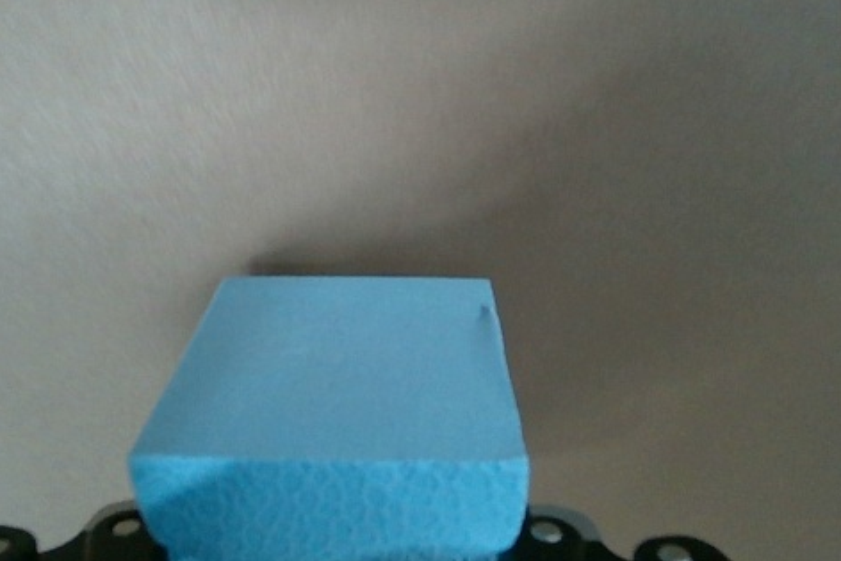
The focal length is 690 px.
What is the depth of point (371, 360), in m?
0.126
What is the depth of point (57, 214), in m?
0.160
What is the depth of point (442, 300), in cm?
14.5
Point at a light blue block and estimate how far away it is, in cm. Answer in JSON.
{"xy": [330, 471], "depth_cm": 10.4}
